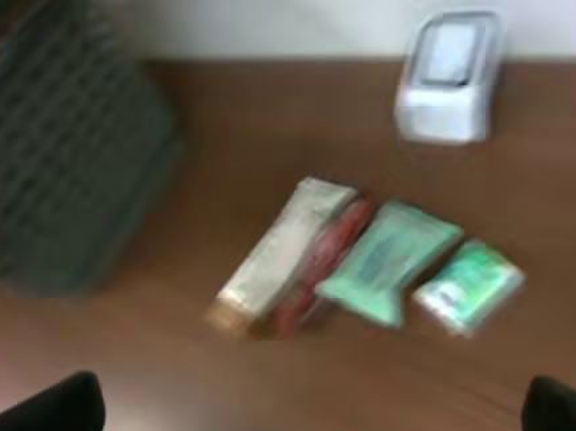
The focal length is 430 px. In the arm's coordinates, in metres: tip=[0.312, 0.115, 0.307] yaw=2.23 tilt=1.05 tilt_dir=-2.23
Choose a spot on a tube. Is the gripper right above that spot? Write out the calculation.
Tube: at (282, 253)
Going straight down, the gripper lands: below the picture
Gap right in the picture ≈ -0.166 m
Gap up in the picture ≈ 0.233 m
Picture right, in the arm's axes = (cos(yaw), sin(yaw)) = (cos(2.23), sin(2.23)) = (-0.612, 0.790)
Picture up, in the arm's axes = (-sin(yaw), cos(yaw)) = (-0.790, -0.612)
Move = gap right × picture right + gap up × picture up = -0.166 × (-0.612, 0.790) + 0.233 × (-0.790, -0.612) = (-0.082, -0.274) m
New position = tip + move = (0.312, 0.115) + (-0.082, -0.274) = (0.230, -0.159) m
Length of the move = √((-0.082)² + (-0.274)²) = 0.286 m
Lined up (within 0.02 m)? 0.286 ≥ 0.02, so no
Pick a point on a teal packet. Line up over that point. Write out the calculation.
Teal packet: at (389, 260)
Going straight down, the gripper lands: below the picture
Gap right in the picture ≈ -0.042 m
Gap up in the picture ≈ 0.193 m
Picture right, in the arm's axes = (cos(yaw), sin(yaw)) = (cos(2.23), sin(2.23)) = (-0.612, 0.790)
Picture up, in the arm's axes = (-sin(yaw), cos(yaw)) = (-0.790, -0.612)
Move = gap right × picture right + gap up × picture up = -0.042 × (-0.612, 0.790) + 0.193 × (-0.790, -0.612) = (-0.127, -0.151) m
New position = tip + move = (0.312, 0.115) + (-0.127, -0.151) = (0.185, -0.036) m
Length of the move = √((-0.127)² + (-0.151)²) = 0.197 m
Lined up before moving (within 0.02 m)? 0.197 ≥ 0.02, so no
